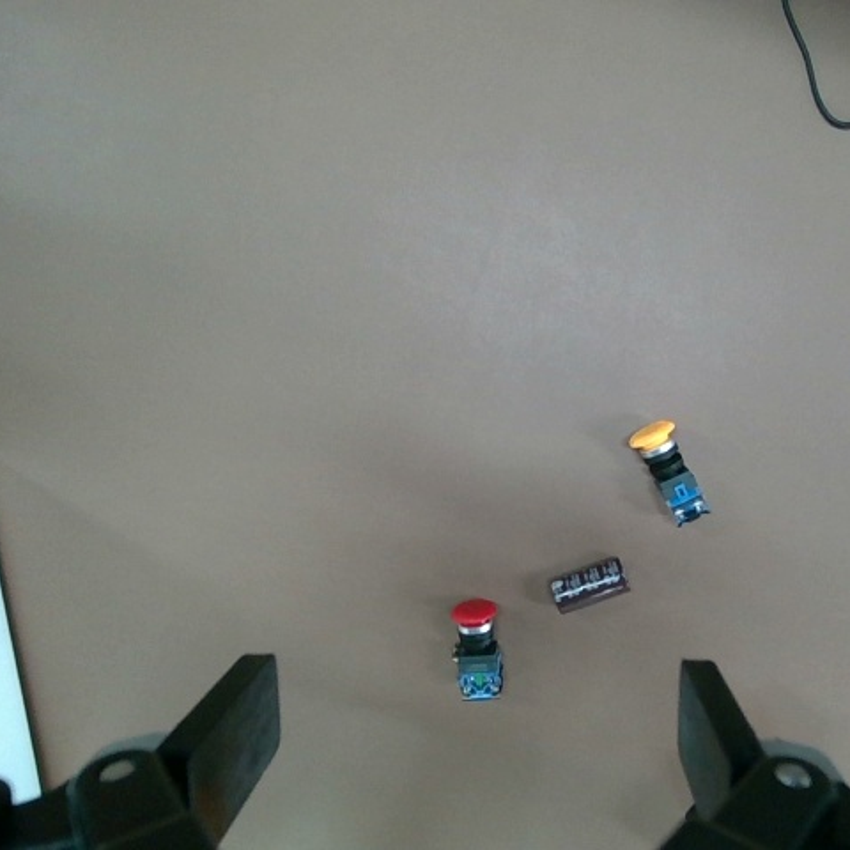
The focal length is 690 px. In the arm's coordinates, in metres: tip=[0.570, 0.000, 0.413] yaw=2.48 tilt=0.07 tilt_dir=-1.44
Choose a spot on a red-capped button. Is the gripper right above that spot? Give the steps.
Red-capped button: pixel (477, 611)
Where the gripper would land: (537, 465)
Gap right in the picture ~ -0.050 m
Gap up in the picture ~ -0.119 m
Picture right, in the arm's axes = (cos(yaw), sin(yaw)) = (cos(2.48), sin(2.48)) = (-0.789, 0.614)
Picture up, in the arm's axes = (-sin(yaw), cos(yaw)) = (-0.614, -0.789)
Move = gap right * picture right + gap up * picture up = -0.050 * (-0.789, 0.614) + (-0.119) * (-0.614, -0.789) = (0.113, 0.063) m
Goal = tip + move = (0.570, 0.000) + (0.113, 0.063) = (0.683, 0.063) m
Length of the move = sqrt(0.113**2 + 0.063**2) = 0.129 m
Lined up (within 0.02 m)? 0.129 >= 0.02, so no
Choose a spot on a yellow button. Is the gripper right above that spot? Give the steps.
Yellow button: pixel (654, 434)
Where the gripper would land: (537, 465)
Gap right in the picture ~ 0.092 m
Gap up in the picture ~ 0.028 m
Picture right, in the arm's axes = (cos(yaw), sin(yaw)) = (cos(2.48), sin(2.48)) = (-0.789, 0.614)
Picture up, in the arm's axes = (-sin(yaw), cos(yaw)) = (-0.614, -0.789)
Move = gap right * picture right + gap up * picture up = 0.092 * (-0.789, 0.614) + 0.028 * (-0.614, -0.789) = (-0.090, 0.034) m
Goal = tip + move = (0.570, 0.000) + (-0.090, 0.034) = (0.480, 0.034) m
Length of the move = sqrt((-0.090)**2 + 0.034**2) = 0.096 m
Lined up (within 0.02 m)? 0.096 >= 0.02, so no
